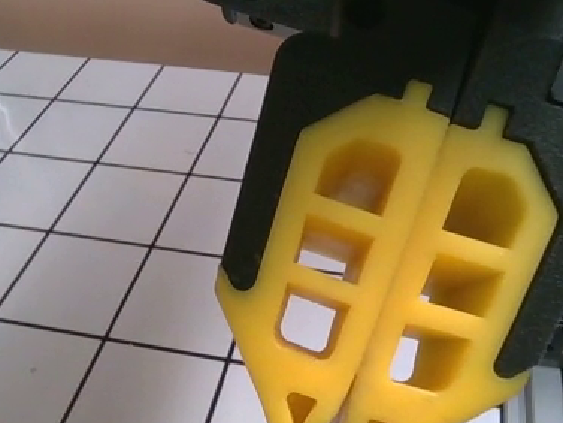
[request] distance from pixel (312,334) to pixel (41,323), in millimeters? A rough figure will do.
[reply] about 216 mm
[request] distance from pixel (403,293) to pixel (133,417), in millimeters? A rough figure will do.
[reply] about 364 mm
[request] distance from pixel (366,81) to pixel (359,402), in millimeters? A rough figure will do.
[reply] about 49 mm
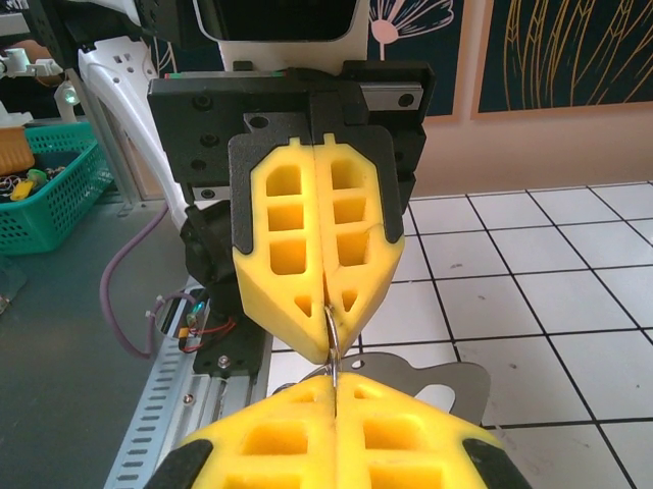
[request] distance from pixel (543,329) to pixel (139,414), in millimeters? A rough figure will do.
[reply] about 431 mm
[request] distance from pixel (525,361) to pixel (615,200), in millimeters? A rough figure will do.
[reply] about 385 mm
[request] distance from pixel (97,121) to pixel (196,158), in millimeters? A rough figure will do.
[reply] about 620 mm
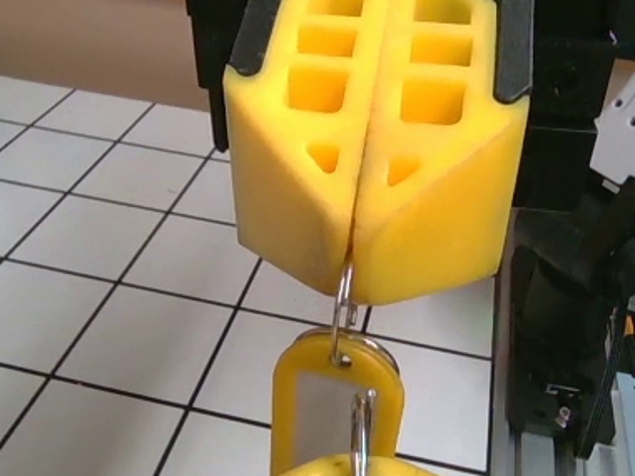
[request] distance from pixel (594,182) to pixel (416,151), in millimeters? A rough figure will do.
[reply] about 352 mm
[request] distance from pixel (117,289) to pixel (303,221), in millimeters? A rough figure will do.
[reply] about 457 mm
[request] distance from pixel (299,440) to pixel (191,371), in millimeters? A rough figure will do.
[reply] about 353 mm
